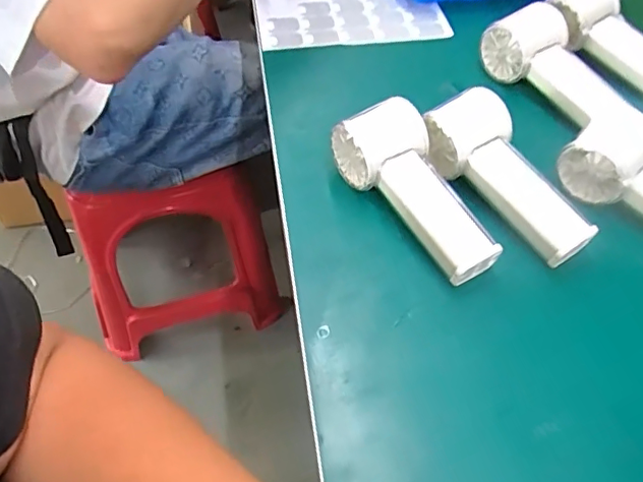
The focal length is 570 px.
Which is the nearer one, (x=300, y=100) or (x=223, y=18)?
(x=300, y=100)

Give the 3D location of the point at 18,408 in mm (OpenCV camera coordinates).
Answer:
(-149, 83, 280)

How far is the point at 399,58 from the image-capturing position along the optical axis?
22.15 inches

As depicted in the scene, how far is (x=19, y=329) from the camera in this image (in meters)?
0.273

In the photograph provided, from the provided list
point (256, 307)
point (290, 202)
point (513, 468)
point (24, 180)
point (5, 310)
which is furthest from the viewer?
point (256, 307)

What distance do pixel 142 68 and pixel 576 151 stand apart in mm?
493

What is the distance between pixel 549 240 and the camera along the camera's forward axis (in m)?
0.404

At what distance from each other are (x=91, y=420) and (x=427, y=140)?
0.302m

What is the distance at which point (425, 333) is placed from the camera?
0.386 meters

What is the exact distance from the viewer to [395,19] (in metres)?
0.590

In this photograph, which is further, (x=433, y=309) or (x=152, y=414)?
(x=433, y=309)

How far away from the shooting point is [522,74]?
0.514 m

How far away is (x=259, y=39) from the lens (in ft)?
1.842

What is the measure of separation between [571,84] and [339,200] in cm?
22.0

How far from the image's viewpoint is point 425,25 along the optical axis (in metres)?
0.585

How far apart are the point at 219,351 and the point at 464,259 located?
0.860 meters

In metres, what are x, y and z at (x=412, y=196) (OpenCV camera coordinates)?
(0.067, -0.032, 0.417)

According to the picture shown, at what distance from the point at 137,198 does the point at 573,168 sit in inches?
24.24

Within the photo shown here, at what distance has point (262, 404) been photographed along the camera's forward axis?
3.883 feet

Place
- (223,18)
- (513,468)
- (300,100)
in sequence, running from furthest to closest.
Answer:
(223,18)
(300,100)
(513,468)

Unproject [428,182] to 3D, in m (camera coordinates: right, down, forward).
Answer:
(0.079, -0.043, 0.419)

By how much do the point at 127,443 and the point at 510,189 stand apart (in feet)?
1.015

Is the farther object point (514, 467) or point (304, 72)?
point (304, 72)
